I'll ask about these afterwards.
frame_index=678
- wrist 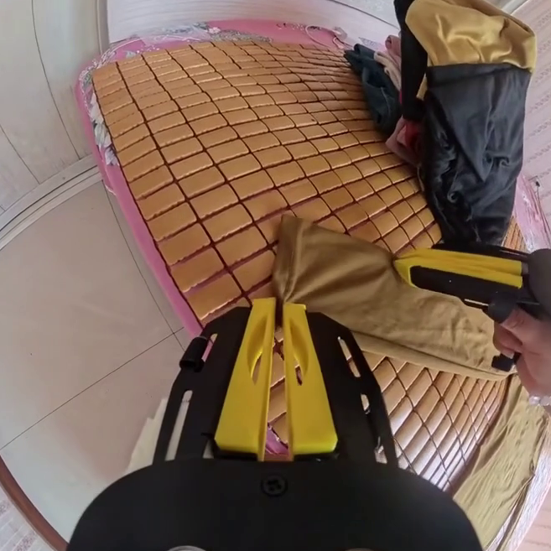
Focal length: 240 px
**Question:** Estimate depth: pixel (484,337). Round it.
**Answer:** ~26 cm

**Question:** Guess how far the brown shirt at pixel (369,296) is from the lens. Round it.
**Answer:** ~22 cm

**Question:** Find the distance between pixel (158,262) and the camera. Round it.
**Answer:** ~19 cm

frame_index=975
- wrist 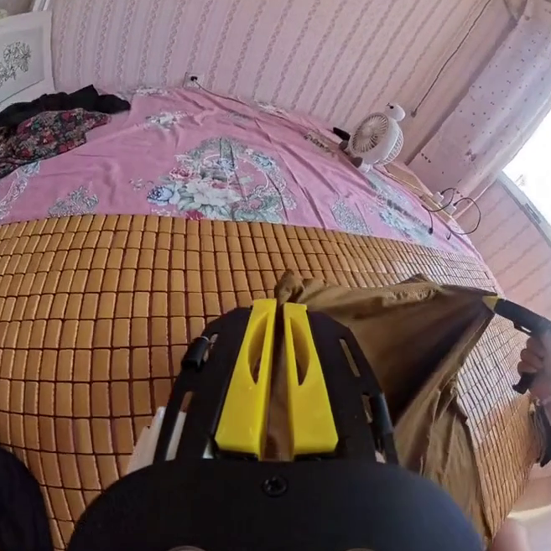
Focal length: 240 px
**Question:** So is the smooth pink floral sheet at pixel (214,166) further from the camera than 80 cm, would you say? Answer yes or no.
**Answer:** no

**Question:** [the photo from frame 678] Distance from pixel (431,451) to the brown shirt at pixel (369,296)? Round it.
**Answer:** ~21 cm

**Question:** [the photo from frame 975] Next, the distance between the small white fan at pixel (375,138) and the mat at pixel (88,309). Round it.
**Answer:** ~105 cm

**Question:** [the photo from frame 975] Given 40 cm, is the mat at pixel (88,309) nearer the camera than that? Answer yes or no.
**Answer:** yes

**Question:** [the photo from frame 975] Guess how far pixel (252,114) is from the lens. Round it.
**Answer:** ~92 cm

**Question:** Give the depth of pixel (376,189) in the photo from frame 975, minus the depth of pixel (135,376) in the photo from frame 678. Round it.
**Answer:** 23 cm

